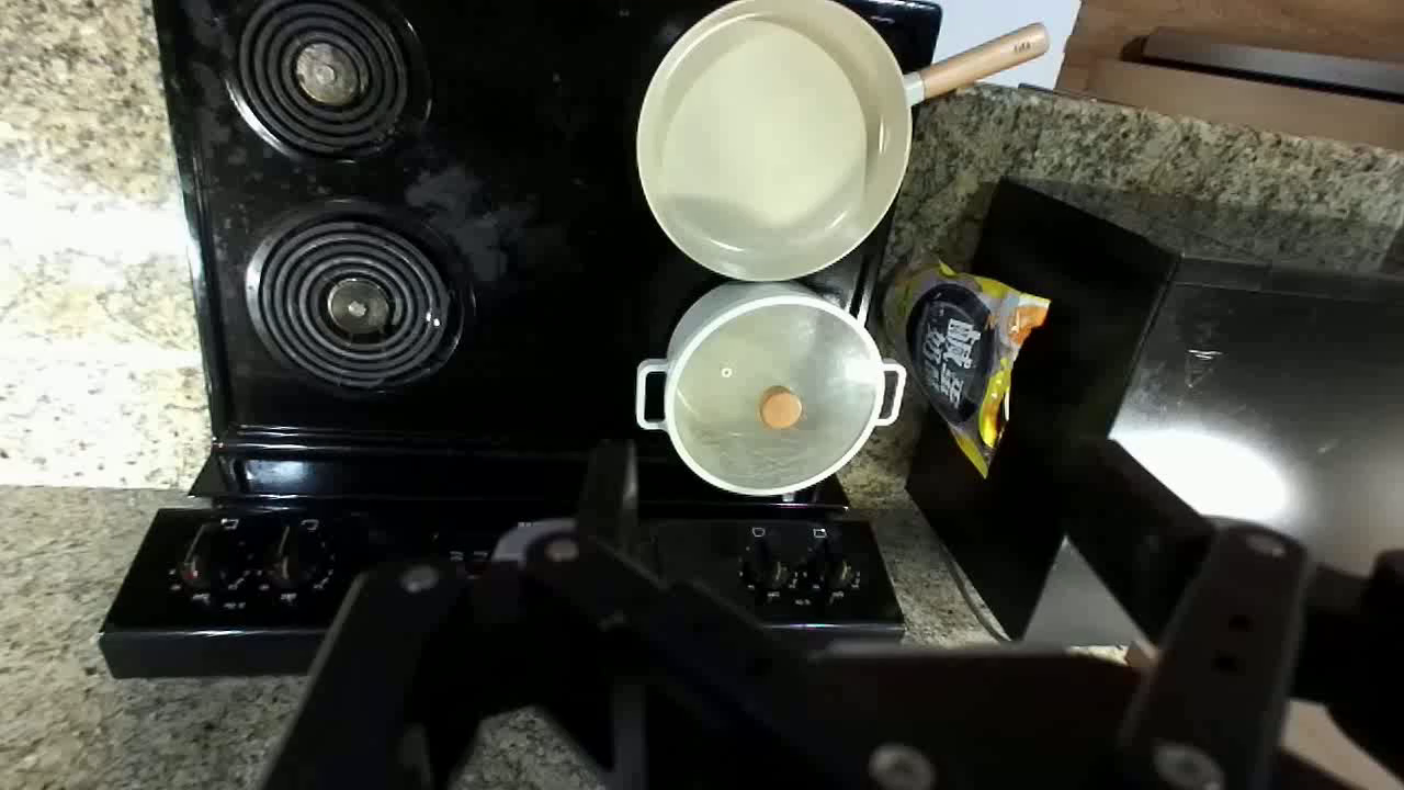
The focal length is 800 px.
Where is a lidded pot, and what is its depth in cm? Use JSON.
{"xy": [746, 439], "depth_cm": 90.7}
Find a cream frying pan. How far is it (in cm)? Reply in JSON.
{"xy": [769, 144], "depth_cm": 84.8}
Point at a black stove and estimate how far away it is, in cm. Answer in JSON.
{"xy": [548, 350], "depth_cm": 93.1}
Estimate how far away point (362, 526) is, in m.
0.818
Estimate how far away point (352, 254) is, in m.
0.840
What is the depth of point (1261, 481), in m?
0.843
